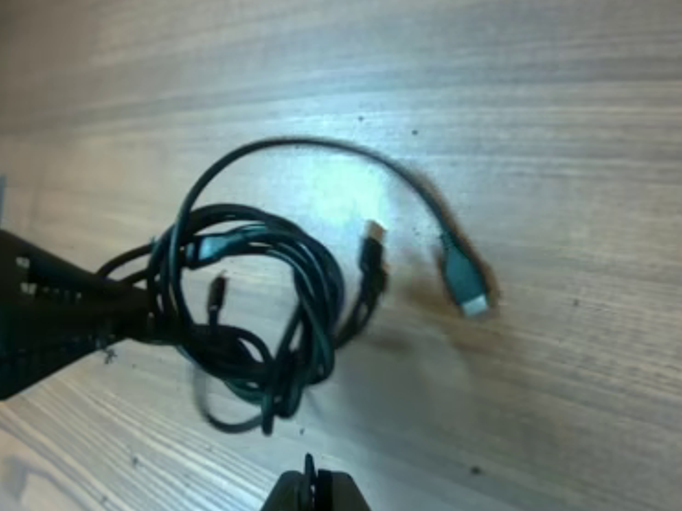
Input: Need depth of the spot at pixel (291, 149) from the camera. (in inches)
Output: 17.3
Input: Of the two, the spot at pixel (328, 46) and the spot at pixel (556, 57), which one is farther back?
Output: spot at pixel (328, 46)
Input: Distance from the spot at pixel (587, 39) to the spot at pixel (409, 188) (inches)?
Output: 5.0
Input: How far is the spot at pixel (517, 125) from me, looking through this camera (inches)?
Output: 13.8
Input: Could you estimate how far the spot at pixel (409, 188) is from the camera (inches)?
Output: 15.1
